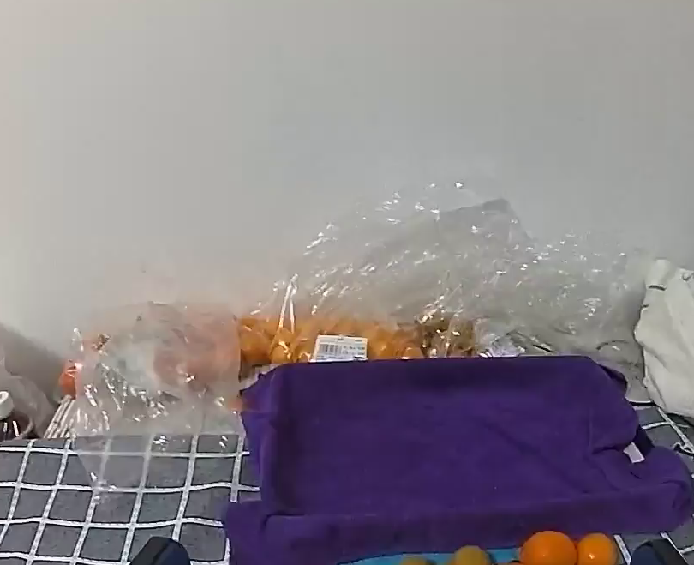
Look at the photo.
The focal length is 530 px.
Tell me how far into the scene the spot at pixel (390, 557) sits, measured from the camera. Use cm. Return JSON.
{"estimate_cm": 32.9}
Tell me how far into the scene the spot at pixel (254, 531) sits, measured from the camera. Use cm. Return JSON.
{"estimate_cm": 31.7}
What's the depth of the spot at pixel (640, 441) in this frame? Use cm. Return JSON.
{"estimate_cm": 40.2}
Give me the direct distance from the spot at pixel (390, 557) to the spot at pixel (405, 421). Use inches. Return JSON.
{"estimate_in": 6.4}
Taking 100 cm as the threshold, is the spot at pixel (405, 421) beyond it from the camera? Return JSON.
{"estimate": false}
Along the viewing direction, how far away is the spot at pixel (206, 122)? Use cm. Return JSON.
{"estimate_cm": 57.3}
